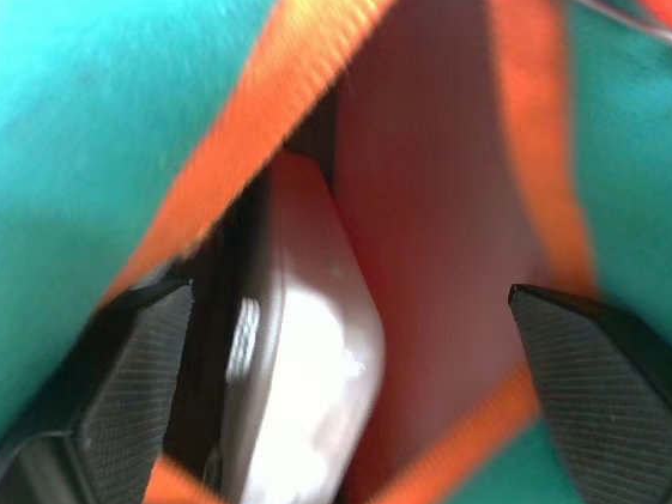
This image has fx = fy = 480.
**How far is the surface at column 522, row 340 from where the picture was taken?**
around 93 mm

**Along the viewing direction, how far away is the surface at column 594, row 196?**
around 79 mm

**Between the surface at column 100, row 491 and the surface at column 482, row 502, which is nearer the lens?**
the surface at column 100, row 491

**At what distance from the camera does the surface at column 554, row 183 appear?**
around 84 mm

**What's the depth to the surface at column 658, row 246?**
around 79 mm

